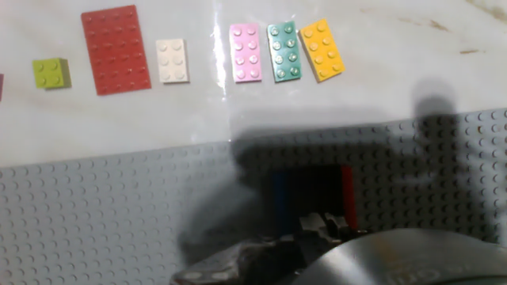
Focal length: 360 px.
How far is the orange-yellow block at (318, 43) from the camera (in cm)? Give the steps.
True size ≈ 3.2 cm
Edge pixels: (311, 25), (331, 76)
Size in pixels = sqrt((331 - 311)^2 + (76 - 25)^2) = 55 px
Depth = focal length * true size / size in pixels = 360 * 3.2 / 55 = 20.9 cm
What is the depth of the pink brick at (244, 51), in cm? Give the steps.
True size ≈ 3.2 cm
Edge pixels: (243, 24), (247, 81)
Size in pixels = sqrt((247 - 243)^2 + (81 - 24)^2) = 57 px
Depth = focal length * true size / size in pixels = 360 * 3.2 / 57 = 20.2 cm
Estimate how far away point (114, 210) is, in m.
0.223
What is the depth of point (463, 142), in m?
0.223
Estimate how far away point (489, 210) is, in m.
0.228
